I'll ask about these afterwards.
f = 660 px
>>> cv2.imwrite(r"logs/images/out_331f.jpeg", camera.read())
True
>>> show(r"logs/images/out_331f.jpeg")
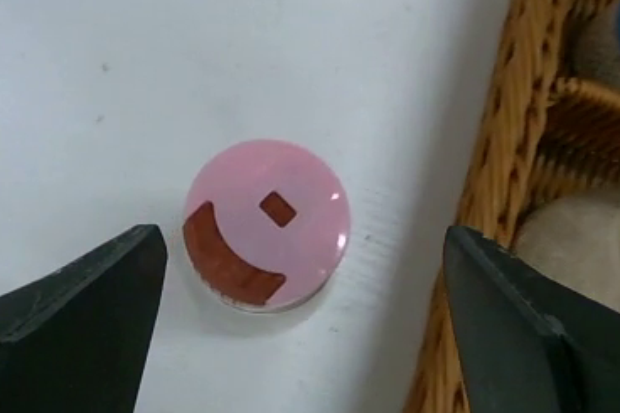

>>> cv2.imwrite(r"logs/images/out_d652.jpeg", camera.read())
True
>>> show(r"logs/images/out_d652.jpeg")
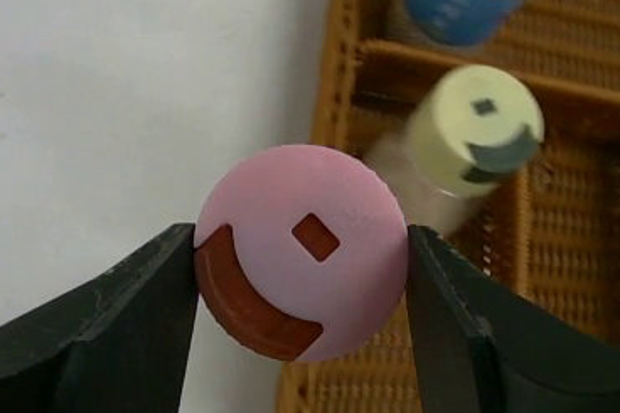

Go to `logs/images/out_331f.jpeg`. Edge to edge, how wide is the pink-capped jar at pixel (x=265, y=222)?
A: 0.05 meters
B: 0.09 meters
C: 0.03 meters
A: 0.05 meters

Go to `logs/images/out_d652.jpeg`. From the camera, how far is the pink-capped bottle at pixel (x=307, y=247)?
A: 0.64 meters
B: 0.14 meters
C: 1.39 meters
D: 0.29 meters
B: 0.14 meters

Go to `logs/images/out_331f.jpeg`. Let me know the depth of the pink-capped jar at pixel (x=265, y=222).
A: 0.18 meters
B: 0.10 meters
A: 0.18 meters

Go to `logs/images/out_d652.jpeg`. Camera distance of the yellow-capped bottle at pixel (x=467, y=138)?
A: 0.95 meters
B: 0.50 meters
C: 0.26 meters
C: 0.26 meters

